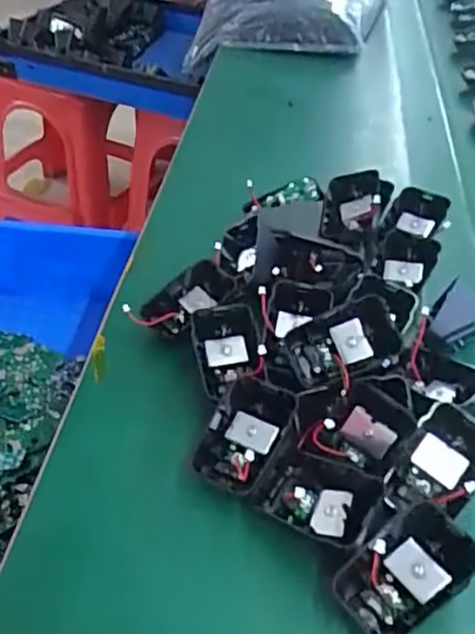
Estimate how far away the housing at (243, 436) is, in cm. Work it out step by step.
Edges: (270, 385), (222, 489)
Physical size ≈ 6.8 cm
Apparent size = √((270 − 222)² + (489 − 385)²) = 115 px
Focal length ≈ 650 px
Depth = focal length × physical size ÷ apparent size = 650 × 6.8 ÷ 115 = 38.4 cm
